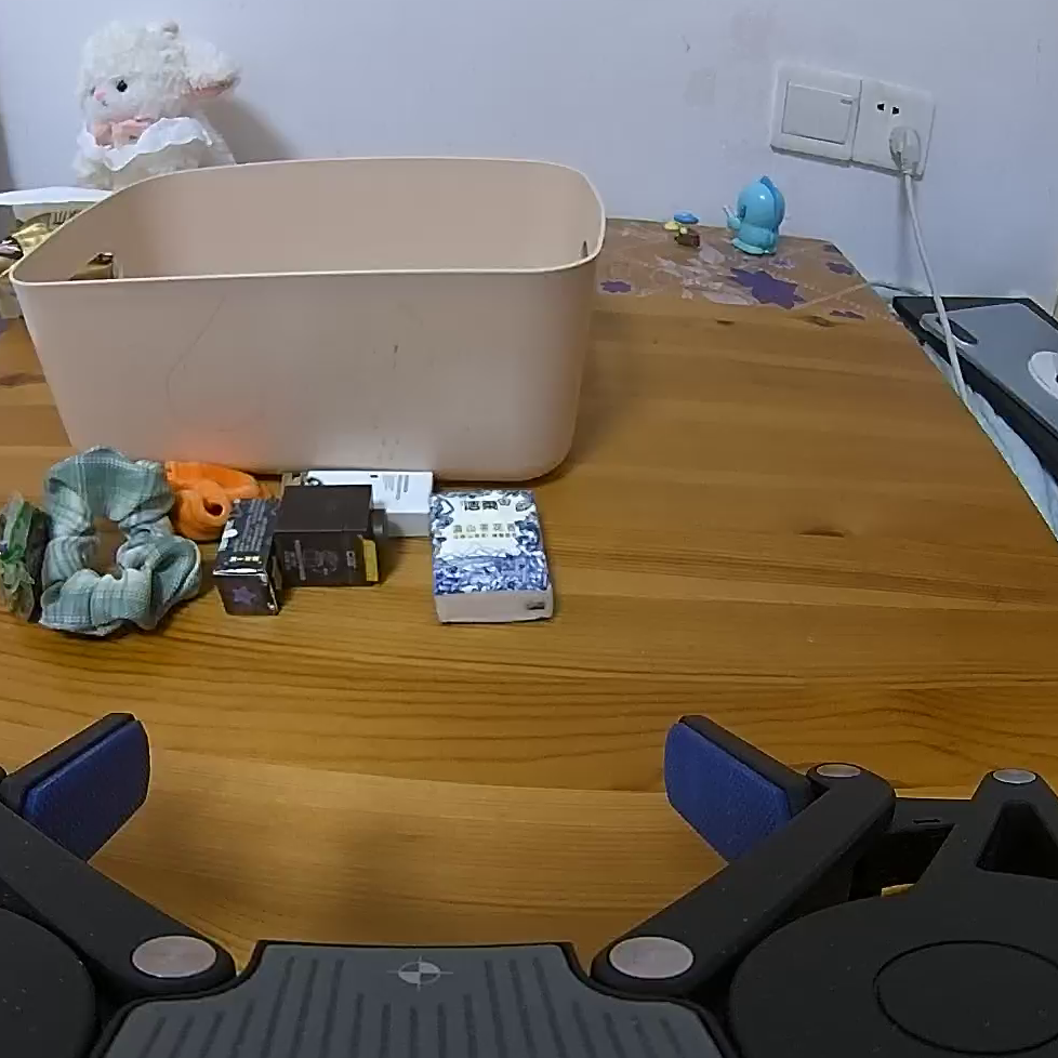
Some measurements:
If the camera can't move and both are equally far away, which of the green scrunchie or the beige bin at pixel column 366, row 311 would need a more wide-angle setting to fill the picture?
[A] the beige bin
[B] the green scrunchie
[A] the beige bin

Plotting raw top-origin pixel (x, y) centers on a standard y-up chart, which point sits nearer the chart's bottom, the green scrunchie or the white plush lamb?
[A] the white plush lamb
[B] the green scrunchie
[A] the white plush lamb

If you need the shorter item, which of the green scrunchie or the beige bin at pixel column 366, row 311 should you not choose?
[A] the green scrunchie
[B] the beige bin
[B] the beige bin

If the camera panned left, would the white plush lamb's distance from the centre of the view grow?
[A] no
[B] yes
[A] no

